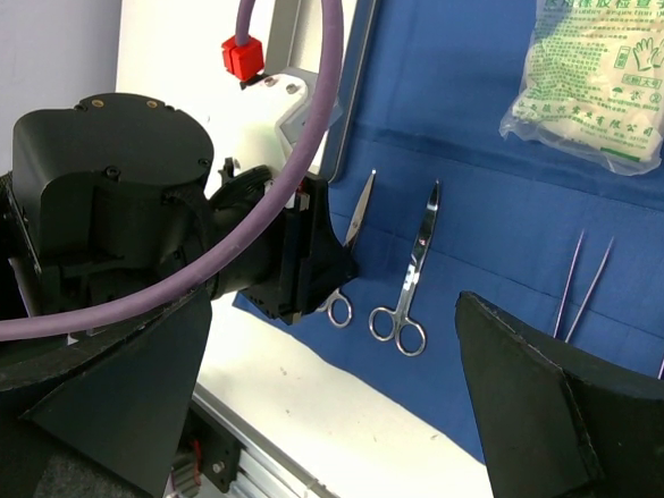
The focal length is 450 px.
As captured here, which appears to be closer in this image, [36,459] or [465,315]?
[36,459]

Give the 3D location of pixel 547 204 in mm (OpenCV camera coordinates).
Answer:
(136, -28, 275)

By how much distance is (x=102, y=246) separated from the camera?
191mm

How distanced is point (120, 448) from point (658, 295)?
27.0 centimetres

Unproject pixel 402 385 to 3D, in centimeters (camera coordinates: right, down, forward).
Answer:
(5.6, 10.9, 35.5)

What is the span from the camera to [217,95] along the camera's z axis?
479mm

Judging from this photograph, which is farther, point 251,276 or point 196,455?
point 196,455

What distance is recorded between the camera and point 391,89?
342mm

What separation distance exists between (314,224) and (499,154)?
0.131 metres

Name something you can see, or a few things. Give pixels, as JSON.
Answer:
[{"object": "purple cable", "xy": [303, 146]}]

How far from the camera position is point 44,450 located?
0.234 ft

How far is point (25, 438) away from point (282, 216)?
0.668ft

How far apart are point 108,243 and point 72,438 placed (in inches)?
4.99

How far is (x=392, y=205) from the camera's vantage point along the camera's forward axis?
348 mm

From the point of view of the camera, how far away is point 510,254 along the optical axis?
29.3 centimetres

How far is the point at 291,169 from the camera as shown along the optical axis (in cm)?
16.6

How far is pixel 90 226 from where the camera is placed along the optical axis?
182mm

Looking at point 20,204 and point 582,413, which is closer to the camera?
point 582,413
